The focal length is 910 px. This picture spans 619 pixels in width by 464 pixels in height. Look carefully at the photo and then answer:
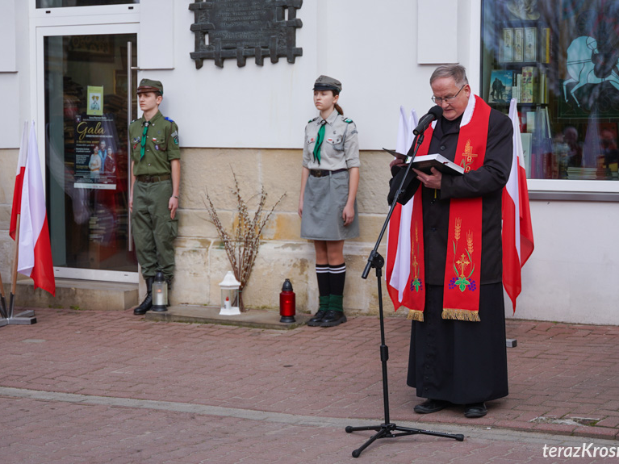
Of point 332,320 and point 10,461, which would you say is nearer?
point 10,461

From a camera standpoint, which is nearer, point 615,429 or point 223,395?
point 615,429

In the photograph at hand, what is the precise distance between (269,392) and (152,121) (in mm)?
3683

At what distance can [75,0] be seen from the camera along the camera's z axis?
9.66 metres

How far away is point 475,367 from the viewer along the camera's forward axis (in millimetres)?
5297

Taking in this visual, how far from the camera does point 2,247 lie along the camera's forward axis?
9.73 metres

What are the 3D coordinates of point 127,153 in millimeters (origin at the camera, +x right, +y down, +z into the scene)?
(-1907, -822, 9530)

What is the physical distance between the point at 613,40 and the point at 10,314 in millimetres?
6034

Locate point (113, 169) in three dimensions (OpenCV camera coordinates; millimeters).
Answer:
(-2087, -661, 9656)

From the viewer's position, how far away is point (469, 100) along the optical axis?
5.41 m

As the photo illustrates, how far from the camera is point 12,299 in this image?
856cm

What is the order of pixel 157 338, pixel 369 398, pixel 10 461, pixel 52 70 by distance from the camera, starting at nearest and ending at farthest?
pixel 10 461 < pixel 369 398 < pixel 157 338 < pixel 52 70

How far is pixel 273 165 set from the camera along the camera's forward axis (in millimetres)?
8697

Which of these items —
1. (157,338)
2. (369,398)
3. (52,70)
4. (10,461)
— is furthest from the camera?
(52,70)

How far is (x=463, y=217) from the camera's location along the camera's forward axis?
5.38 metres

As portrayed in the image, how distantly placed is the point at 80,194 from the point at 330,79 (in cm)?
345

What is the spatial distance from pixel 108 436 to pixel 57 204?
5.34 m

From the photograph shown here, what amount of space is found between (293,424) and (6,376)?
250cm

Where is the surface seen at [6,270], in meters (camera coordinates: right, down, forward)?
(-3.24, 0.41, 9.72)

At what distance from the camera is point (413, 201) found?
219 inches

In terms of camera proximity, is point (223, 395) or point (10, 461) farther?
point (223, 395)

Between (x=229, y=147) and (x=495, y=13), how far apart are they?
9.17 feet

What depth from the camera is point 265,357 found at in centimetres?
702
